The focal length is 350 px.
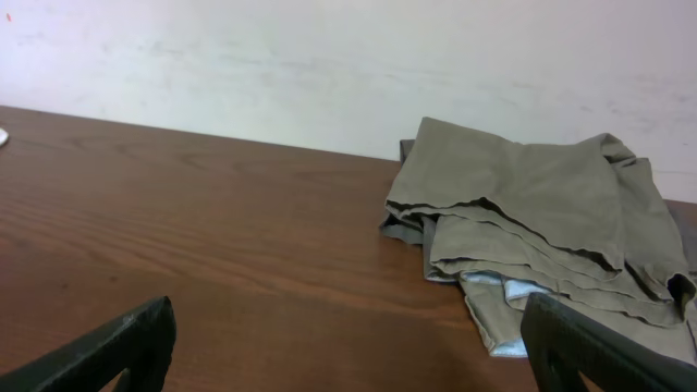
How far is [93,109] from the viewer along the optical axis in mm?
672

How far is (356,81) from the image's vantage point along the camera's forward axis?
570 mm

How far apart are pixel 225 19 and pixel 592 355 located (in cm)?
62.5

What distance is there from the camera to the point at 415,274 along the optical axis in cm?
37.1

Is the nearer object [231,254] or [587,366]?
[587,366]

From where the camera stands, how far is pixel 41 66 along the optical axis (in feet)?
2.126

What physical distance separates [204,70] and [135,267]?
1.263 ft

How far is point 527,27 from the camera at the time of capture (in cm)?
50.0

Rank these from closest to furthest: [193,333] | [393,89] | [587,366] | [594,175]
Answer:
1. [587,366]
2. [193,333]
3. [594,175]
4. [393,89]

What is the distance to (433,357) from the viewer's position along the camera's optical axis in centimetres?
28.6

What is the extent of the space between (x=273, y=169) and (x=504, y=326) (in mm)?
384

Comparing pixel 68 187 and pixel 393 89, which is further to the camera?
pixel 393 89

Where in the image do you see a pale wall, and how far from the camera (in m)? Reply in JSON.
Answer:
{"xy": [349, 65], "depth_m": 0.561}

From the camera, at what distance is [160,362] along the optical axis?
0.088 m

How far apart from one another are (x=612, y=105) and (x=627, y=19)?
0.386 ft

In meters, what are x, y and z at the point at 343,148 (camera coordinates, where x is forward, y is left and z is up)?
(0.628, 0.003, 0.081)

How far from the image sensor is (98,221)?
1.318 ft

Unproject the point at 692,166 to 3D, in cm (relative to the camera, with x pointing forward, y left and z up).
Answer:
(55.4, -54.8, 4.5)
